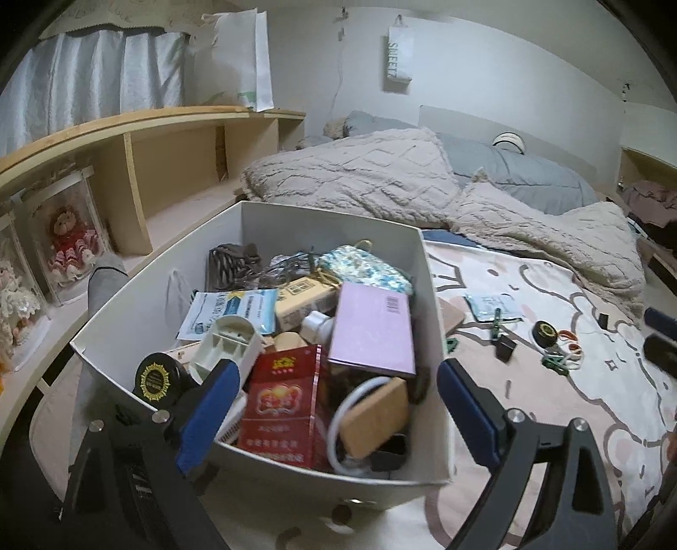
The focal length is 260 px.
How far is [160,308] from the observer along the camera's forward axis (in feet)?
0.732

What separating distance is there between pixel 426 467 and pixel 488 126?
4.522 feet

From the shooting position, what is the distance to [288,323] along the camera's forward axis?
0.780 ft

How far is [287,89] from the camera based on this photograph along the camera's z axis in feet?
3.306

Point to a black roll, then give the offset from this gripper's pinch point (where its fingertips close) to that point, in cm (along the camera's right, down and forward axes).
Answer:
(546, 332), offset (32.3, 3.0, 16.9)

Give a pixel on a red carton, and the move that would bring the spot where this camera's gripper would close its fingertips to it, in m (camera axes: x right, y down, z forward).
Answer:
(283,401), offset (-0.033, 0.036, 0.023)

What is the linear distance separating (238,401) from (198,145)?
3.102 feet

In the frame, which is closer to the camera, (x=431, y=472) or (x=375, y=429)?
(x=431, y=472)

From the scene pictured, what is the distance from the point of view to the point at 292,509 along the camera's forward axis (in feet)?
0.477

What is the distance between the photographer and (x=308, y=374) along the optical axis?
0.531 ft

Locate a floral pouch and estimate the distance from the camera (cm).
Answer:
[363, 266], 29.0 cm

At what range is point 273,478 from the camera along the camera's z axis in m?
0.121

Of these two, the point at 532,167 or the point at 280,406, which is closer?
the point at 280,406

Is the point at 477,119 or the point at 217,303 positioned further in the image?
the point at 477,119

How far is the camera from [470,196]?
2.221 feet

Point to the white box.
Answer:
(424, 272)

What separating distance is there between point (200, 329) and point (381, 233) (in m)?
0.251

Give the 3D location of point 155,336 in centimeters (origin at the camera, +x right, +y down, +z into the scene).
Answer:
(-18.6, 4.8, 21.9)

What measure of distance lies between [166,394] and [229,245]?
20.7 cm

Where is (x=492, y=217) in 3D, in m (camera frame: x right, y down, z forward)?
(0.409, -0.191, 0.572)

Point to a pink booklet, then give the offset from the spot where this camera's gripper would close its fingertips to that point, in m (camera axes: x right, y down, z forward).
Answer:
(372,330), offset (0.030, -0.003, 0.072)

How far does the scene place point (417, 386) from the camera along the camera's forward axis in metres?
0.175
